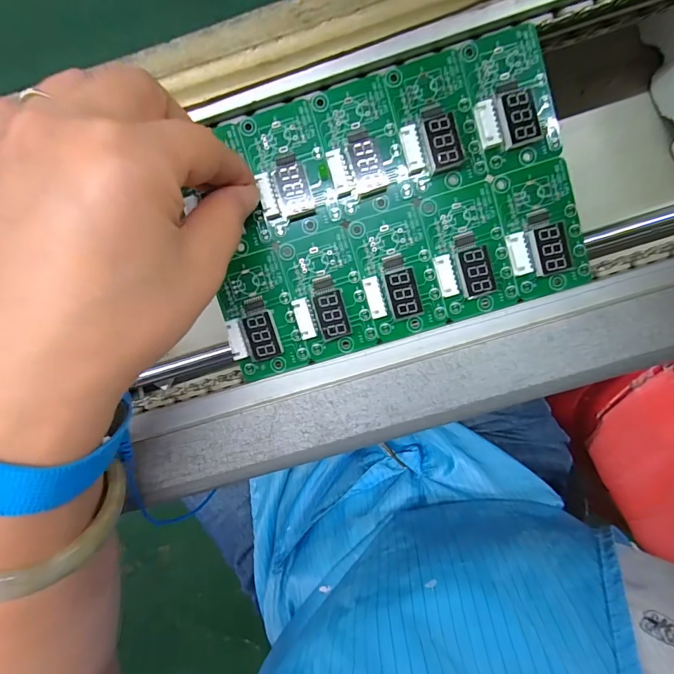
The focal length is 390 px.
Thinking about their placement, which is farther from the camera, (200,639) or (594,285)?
(200,639)

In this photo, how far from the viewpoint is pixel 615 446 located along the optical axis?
0.517 meters

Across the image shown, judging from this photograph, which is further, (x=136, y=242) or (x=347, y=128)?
(x=347, y=128)

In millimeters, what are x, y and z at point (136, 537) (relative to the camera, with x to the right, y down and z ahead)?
(-549, 549, 1073)

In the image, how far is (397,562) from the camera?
0.681 feet

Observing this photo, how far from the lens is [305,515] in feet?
1.192

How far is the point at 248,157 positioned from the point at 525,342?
0.533 ft

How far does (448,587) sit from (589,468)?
0.464m

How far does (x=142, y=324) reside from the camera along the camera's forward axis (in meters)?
0.119

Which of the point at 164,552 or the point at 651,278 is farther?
the point at 164,552

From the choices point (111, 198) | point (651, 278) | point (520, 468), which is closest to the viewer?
point (111, 198)

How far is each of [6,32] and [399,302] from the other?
0.315 m

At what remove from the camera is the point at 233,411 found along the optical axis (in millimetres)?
200

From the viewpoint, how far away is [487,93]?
0.613 ft

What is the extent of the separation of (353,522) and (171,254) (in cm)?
26.7

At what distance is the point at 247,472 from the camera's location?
0.659 ft

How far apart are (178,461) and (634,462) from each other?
1.914 ft

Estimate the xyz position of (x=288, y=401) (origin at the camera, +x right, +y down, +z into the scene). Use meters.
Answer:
(-0.024, 0.032, 0.195)

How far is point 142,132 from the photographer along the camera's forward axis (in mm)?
114

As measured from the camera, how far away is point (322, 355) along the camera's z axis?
204 mm

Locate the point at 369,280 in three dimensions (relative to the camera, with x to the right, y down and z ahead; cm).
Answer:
(1.6, -2.8, 19.4)

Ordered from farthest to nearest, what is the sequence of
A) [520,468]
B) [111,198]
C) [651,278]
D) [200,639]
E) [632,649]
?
[200,639] → [520,468] → [651,278] → [632,649] → [111,198]

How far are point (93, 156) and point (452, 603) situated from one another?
0.213m
